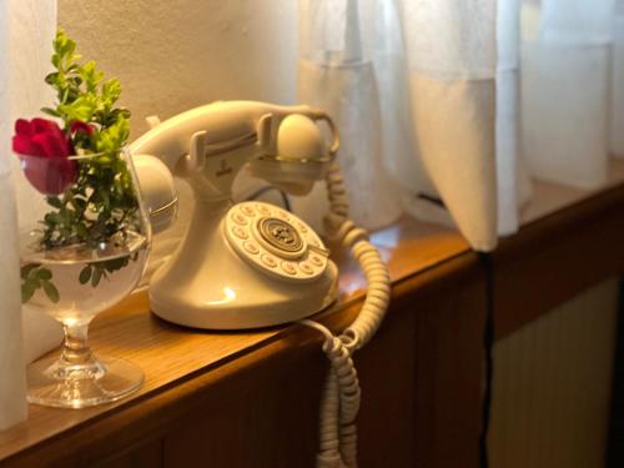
[request] Check whether the distance from the camera to the numbered dial ring exceeds 0.82 meters.
[reply] yes
[request] please estimate depth for the leafy plant sprig
(Unit: meters)
[reply] Somewhere near 1.13 meters.
[request] Which object lies further away from the lens, the glass goblet vase or the telephone base?
[reply] The telephone base is deeper.
